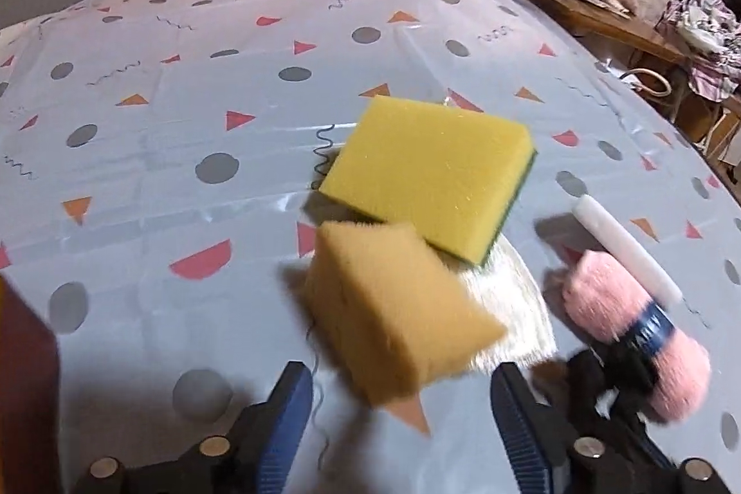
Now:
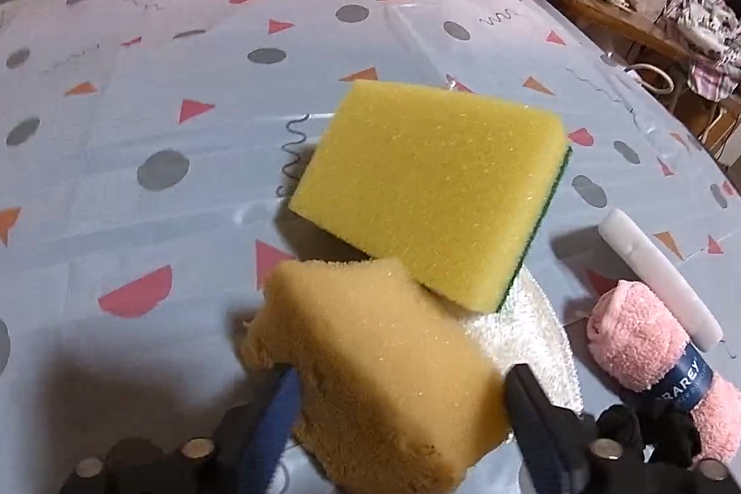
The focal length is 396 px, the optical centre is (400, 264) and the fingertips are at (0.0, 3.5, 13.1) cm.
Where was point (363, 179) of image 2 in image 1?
[381, 172]
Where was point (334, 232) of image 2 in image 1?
[360, 207]
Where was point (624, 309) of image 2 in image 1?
[591, 272]
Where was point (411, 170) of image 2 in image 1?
[417, 164]
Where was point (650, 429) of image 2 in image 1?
[614, 370]
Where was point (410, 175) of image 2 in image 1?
[416, 168]
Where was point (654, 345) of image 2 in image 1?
[617, 302]
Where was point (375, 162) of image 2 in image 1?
[389, 160]
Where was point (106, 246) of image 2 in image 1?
[173, 226]
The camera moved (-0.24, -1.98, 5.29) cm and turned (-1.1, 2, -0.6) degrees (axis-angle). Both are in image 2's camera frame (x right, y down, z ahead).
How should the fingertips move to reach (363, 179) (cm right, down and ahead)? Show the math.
Same point in image 1: (381, 172)
Lens distortion: small
Corrected for the turn = (381, 172) rotated by (1.1, -2, 0.6) degrees = (368, 163)
Shift in y = 163 - 179 = -16 px
Pixels from centre = 163 - 264 = -101 px
Depth = (focal length · move down - pixels from centre · move ahead) / shift = (396 · (-1.98) - (-101) · 5.29) / (-16) = (-784.08 - (-534.29)) / (-16) = -249.79 / (-16) = 15.6 cm
Right of the camera = (x - centre x) · depth / focal length = (363 - 400) · 15.6 / 396 = -1.5 cm
Down from the camera = (y - centre y) · depth / focal length = (179 - 264) · 15.6 / 396 = -3.3 cm
From the fingertips = (right, down, depth) - fingertips = (-1.5, -3.3, 15.6) - (0.0, 3.5, 13.1) = (-1.5, -6.8, 2.5) cm
Between the fingers? no
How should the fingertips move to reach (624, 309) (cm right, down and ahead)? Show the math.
Same point in image 1: (591, 272)
Lens distortion: too large to triangulate
Depth by eye ≈ 17.1 cm
Right of the camera ≈ 11.0 cm
Down from the camera ≈ 2.2 cm
From the fingertips = (right, down, depth) - fingertips = (11.0, 2.2, 17.1) - (0.0, 3.5, 13.1) = (11.0, -1.3, 4.0) cm
Between the fingers? no
